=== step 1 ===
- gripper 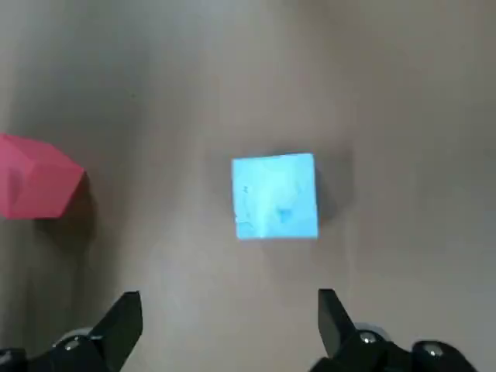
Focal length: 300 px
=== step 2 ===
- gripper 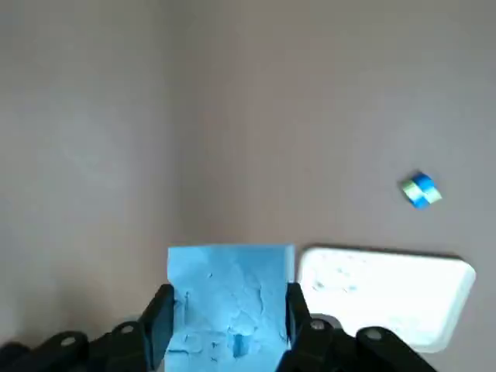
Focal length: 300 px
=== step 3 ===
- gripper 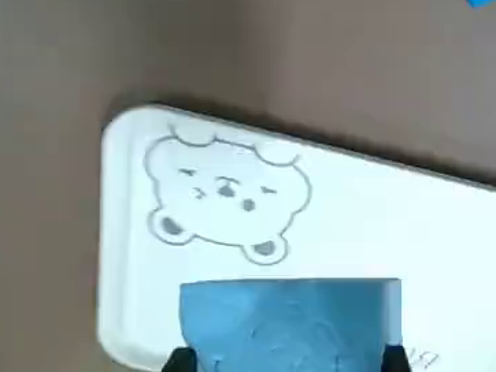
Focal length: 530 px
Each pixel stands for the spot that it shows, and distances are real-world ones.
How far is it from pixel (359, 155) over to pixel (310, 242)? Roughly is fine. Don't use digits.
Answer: seven centimetres
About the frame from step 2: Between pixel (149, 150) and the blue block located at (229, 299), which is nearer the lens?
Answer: the blue block located at (229, 299)
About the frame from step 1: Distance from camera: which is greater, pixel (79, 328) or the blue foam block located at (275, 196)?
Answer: pixel (79, 328)
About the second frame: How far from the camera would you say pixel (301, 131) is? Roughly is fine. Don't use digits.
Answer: forty-seven centimetres
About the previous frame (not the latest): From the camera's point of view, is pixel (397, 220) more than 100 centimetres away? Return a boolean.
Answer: false
